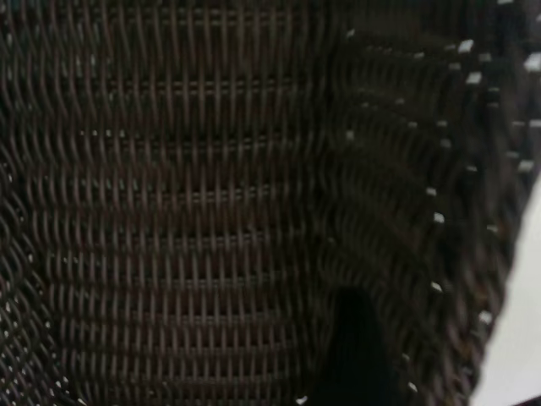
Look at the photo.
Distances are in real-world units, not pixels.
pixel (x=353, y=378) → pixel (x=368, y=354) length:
0.009 m
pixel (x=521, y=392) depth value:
0.297 m
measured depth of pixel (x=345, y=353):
0.094 m
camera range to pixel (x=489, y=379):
0.292 m
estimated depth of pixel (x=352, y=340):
0.099 m
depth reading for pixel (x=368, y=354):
0.094 m
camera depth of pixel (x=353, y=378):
0.086 m
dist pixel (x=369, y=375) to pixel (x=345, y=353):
0.009 m
